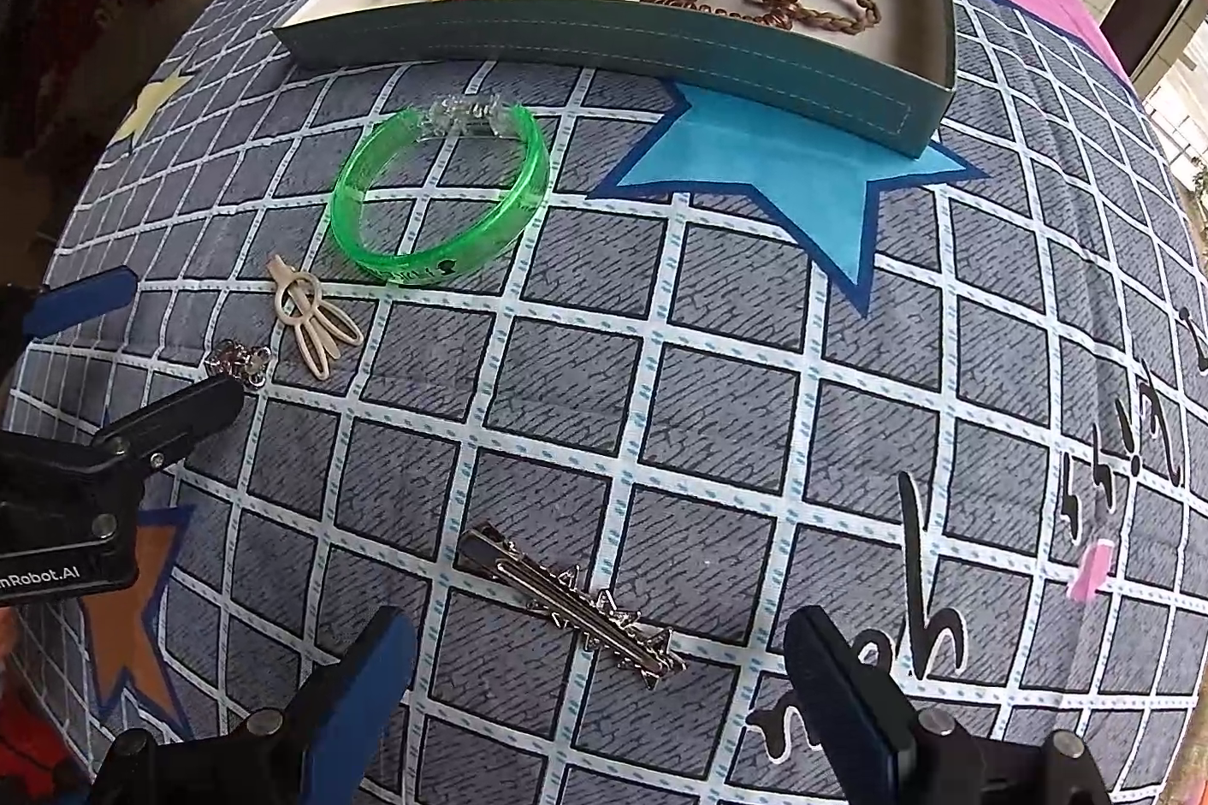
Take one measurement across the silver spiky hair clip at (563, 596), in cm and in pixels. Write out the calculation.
Physical span ≈ 6.8 cm
Edge pixels: (462, 533), (681, 669)
Span in pixels = √((681 − 462)² + (669 − 533)²) = 258 px
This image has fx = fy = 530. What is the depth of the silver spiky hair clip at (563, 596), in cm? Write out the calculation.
Distance from the camera = focal length × physical span / span in pixels = 530 × 6.8 / 258 = 14.0 cm
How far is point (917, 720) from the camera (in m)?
0.069
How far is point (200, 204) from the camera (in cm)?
18.1
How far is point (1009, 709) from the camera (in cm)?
11.0
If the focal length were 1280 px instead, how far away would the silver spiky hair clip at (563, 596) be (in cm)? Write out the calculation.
Distance from the camera = focal length × physical span / span in pixels = 1280 × 6.8 / 258 = 33.7 cm
